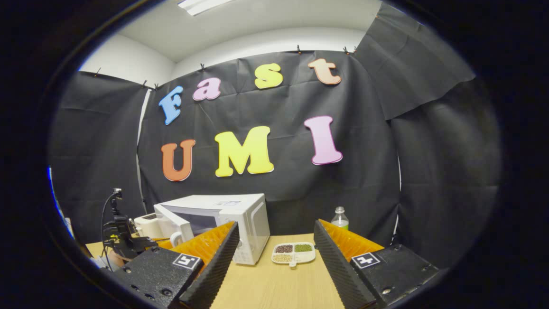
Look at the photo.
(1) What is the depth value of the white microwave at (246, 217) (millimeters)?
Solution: ~423 millimeters
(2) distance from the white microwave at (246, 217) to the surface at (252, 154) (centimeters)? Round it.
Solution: ~48 centimeters
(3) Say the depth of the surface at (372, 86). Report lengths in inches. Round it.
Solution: ~30 inches
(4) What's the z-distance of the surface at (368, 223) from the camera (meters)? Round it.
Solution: ~0.71 meters
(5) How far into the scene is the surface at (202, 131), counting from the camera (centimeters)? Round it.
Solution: ~90 centimeters
